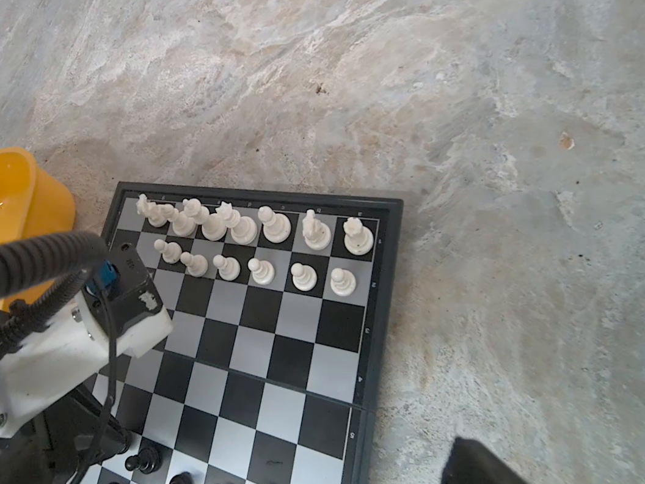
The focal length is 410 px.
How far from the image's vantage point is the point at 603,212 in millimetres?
280

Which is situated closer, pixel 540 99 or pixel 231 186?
pixel 540 99

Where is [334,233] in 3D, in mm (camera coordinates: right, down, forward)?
(5, -5, 291)

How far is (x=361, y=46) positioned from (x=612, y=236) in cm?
21.8

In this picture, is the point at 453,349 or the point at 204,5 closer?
the point at 453,349

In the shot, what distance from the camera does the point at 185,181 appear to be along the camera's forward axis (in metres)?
0.361

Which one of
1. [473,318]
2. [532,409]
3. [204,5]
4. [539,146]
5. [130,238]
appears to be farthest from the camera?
[204,5]

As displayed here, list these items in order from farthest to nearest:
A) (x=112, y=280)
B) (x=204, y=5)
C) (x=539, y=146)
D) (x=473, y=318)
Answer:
1. (x=204, y=5)
2. (x=539, y=146)
3. (x=473, y=318)
4. (x=112, y=280)

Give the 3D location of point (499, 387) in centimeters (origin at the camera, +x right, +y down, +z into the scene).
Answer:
(9.7, 7.7, 26.3)

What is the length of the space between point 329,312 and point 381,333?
1.33 inches

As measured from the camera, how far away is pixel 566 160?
0.963 feet

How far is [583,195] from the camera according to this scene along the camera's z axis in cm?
28.5

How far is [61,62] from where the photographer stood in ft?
1.533

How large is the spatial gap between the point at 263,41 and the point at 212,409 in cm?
31.1

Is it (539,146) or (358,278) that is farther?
(539,146)

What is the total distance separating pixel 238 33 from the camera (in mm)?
401

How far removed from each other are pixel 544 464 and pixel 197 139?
33.1cm

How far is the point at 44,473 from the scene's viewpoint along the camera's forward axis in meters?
0.085

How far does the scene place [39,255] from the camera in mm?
82

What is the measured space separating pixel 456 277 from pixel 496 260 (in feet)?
0.082

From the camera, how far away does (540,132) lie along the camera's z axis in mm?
303

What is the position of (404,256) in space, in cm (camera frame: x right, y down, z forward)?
(5.2, 0.9, 29.7)

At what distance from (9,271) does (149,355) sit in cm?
24.2
